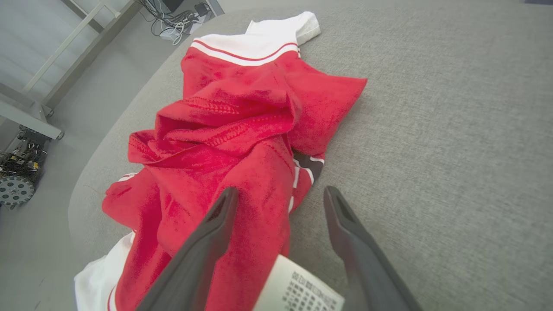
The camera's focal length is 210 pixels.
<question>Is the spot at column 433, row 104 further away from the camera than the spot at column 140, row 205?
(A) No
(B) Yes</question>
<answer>A</answer>
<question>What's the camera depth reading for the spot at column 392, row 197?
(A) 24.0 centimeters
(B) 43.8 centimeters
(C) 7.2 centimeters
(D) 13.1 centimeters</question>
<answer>D</answer>
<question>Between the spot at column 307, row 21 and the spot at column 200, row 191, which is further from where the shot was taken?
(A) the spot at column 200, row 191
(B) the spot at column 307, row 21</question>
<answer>B</answer>
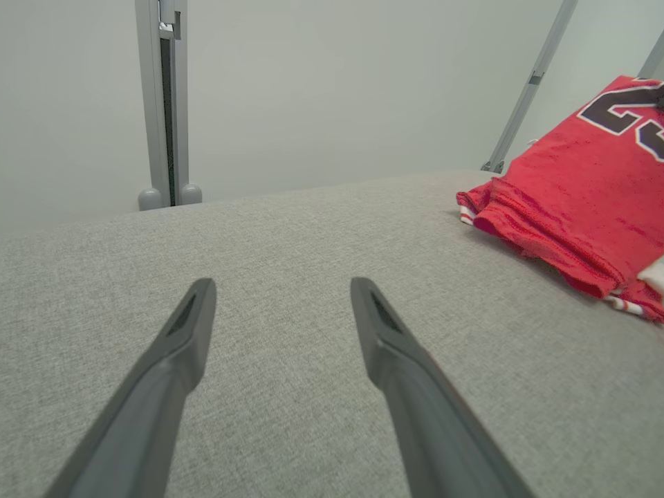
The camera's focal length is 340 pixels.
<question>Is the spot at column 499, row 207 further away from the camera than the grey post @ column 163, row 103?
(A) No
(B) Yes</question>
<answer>A</answer>
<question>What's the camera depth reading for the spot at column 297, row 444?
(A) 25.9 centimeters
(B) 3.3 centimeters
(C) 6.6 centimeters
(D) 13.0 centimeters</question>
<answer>D</answer>
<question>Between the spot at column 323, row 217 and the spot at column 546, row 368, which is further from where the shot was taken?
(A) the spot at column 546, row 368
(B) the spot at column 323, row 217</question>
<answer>B</answer>
